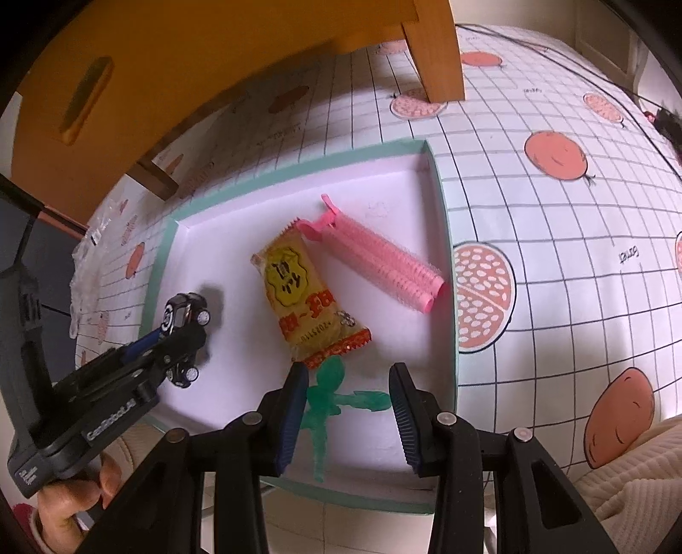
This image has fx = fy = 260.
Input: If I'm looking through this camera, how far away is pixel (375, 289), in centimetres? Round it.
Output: 17
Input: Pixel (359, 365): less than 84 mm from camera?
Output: No
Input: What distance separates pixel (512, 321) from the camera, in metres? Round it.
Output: 0.13
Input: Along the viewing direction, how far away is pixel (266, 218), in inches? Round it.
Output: 9
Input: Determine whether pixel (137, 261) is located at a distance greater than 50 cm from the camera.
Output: No
